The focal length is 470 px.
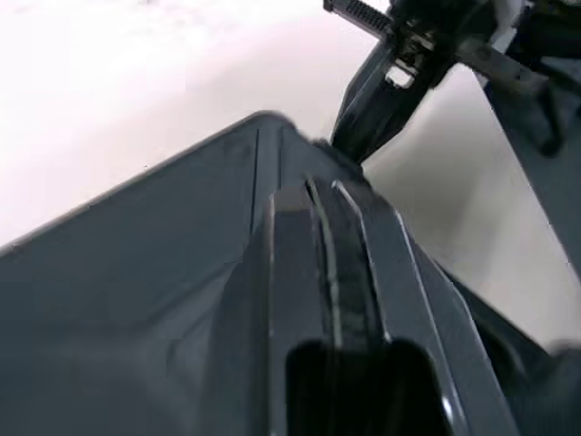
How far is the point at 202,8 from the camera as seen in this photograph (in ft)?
1.431

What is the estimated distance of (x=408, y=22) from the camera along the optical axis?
20.2cm

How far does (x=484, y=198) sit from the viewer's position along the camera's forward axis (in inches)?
11.36

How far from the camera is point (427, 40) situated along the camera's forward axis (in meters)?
0.202

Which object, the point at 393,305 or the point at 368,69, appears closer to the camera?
the point at 393,305

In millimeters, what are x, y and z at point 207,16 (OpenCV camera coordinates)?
(-75, -183, 426)

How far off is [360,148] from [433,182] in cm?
7.9

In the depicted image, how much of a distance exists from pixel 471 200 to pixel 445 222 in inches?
1.20

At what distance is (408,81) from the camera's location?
227 mm

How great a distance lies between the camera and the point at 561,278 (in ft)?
0.826

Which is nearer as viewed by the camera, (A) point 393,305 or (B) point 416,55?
(A) point 393,305

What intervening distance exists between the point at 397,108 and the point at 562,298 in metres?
0.134

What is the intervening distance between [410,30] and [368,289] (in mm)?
175

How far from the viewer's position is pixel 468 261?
0.830 feet

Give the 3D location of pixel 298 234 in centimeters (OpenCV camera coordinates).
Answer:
(0.1, 0.2, 6.8)

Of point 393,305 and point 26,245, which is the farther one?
point 26,245

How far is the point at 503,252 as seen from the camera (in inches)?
10.25

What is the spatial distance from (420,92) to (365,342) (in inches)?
7.61

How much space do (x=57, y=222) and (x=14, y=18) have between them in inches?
10.51

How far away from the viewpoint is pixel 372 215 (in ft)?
0.232

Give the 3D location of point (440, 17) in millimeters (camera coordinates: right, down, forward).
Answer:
(61, -82, 188)
